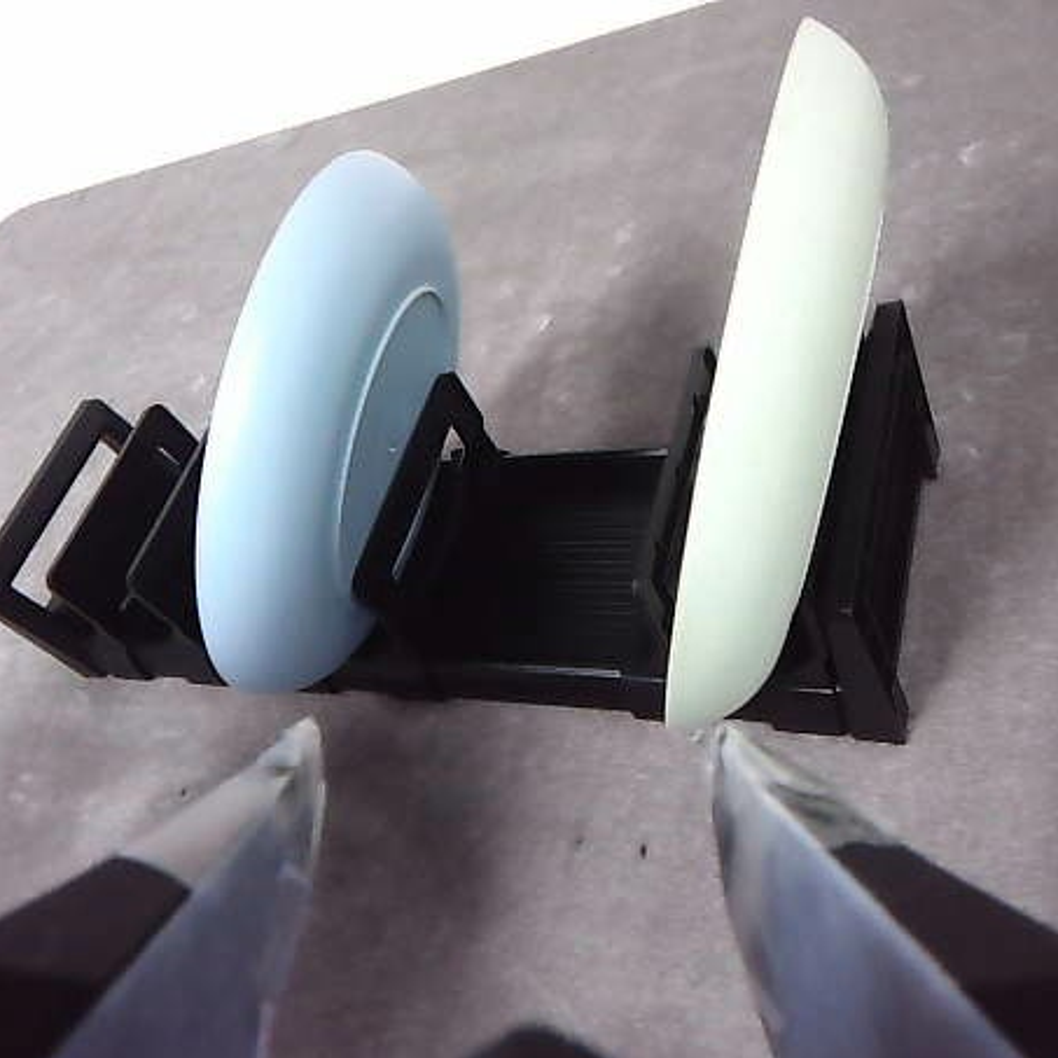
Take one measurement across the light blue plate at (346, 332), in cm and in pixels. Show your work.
Physical size ~ 18.0 cm
Opposite edges: (237, 684), (402, 168)
Apparent size = sqrt((402 - 237)**2 + (684 - 168)**2) = 542 px
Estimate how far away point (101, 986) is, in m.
0.074
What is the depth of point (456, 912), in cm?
37.2
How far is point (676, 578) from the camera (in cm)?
34.3
